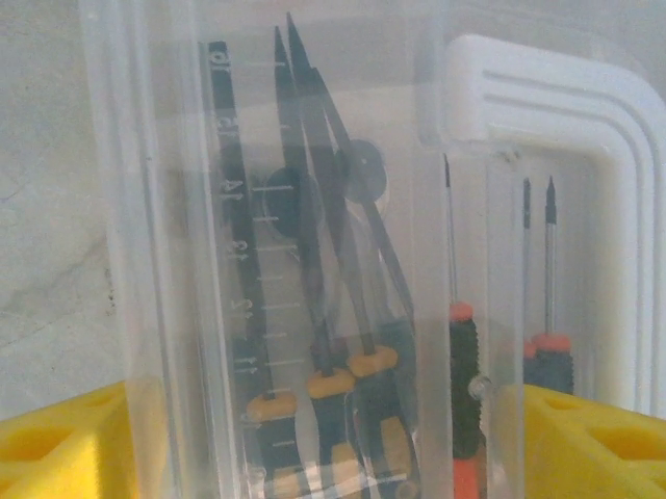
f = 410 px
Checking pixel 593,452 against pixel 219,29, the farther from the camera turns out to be pixel 219,29.
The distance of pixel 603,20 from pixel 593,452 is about 23 cm.
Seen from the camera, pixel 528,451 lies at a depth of 8 cm.
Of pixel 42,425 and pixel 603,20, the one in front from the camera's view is pixel 42,425.
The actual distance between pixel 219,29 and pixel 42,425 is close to 11 cm.
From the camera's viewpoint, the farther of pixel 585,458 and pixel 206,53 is pixel 206,53.
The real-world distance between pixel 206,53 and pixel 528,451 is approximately 13 cm.
